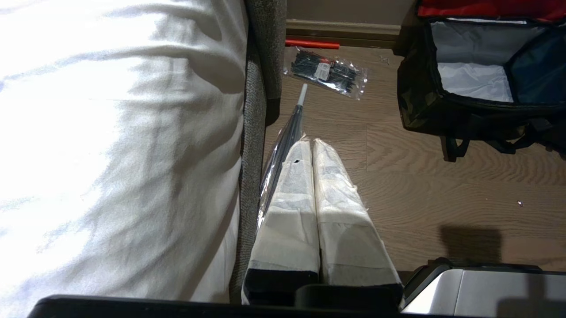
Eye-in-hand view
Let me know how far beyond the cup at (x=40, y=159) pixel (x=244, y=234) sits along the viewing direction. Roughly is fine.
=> I don't see the cup anywhere in the frame.
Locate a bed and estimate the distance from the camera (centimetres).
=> (x=110, y=146), 16 centimeters
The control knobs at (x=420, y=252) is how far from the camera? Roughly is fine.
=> I can't see the control knobs here.
